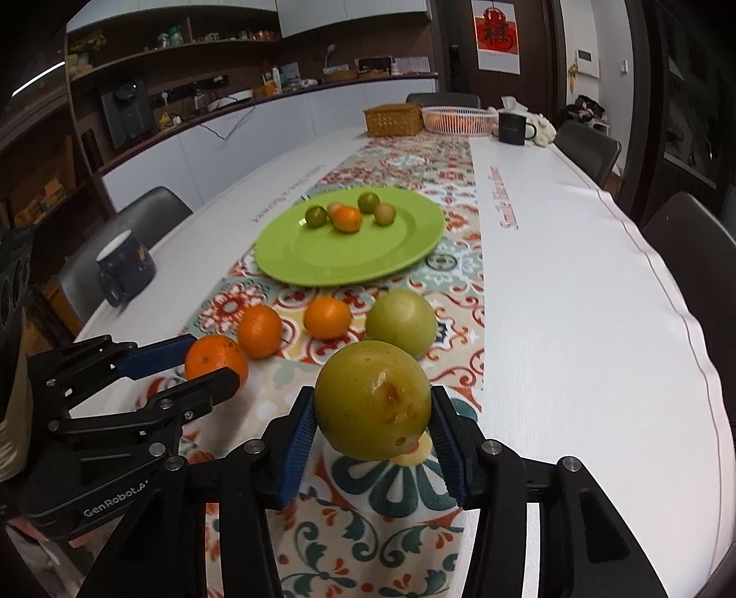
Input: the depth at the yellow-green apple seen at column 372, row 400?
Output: about 95 millimeters
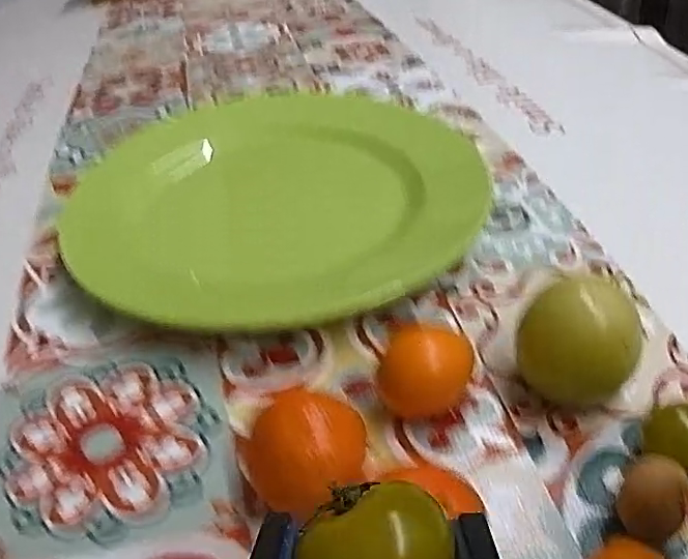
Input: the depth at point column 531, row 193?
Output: about 340 millimeters
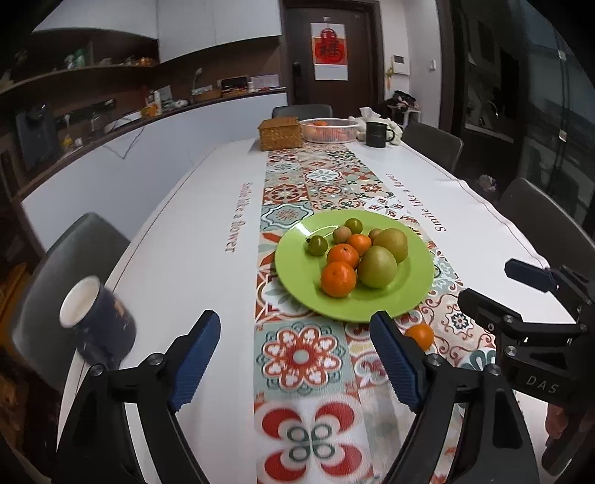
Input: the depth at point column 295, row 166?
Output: about 627 millimeters
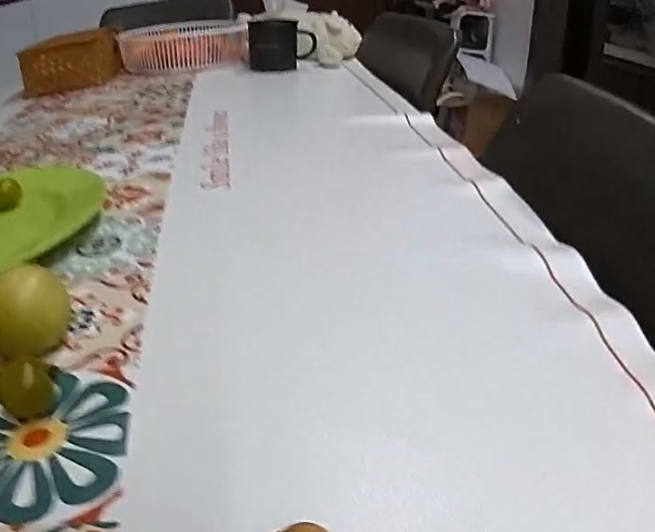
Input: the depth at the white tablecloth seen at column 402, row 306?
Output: about 314 millimeters
